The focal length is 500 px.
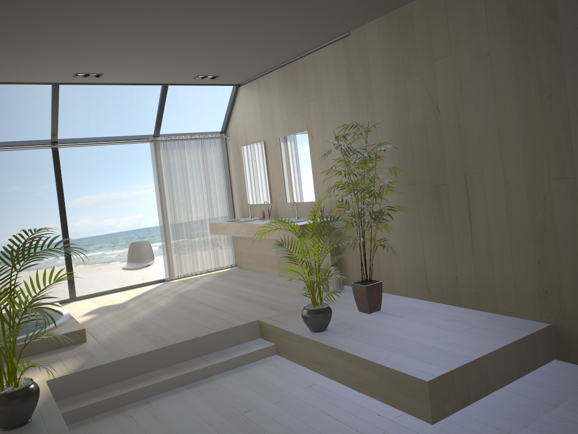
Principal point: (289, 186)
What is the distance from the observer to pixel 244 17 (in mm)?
4428

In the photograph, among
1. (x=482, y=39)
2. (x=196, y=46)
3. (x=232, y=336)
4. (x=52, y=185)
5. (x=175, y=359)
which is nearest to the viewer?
(x=482, y=39)

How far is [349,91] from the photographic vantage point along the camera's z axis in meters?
5.34

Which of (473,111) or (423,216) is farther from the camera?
(423,216)

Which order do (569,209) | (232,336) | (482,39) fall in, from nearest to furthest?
1. (569,209)
2. (482,39)
3. (232,336)

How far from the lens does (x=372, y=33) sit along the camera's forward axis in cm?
497

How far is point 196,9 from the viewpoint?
4083mm

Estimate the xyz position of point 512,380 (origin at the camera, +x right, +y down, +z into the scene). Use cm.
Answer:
(153, 133, 343)

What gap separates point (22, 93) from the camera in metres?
15.6

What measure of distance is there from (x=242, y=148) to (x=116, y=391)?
425 centimetres

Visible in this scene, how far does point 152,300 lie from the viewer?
6104 mm

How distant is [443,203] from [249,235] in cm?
279

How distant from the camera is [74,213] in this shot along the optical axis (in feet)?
53.1

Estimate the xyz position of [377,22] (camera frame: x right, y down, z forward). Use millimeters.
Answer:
(871, -1605, 4893)

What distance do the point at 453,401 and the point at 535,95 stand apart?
7.26 ft

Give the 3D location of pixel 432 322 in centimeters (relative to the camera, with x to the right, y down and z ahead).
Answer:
(117, 110, 406)

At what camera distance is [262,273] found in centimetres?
710

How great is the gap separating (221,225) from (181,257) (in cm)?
80

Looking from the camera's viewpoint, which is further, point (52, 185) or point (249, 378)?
point (52, 185)

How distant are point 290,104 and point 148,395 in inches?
148

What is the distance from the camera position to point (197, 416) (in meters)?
3.46

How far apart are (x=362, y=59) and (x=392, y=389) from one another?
3.23m

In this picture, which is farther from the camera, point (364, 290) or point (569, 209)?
point (364, 290)
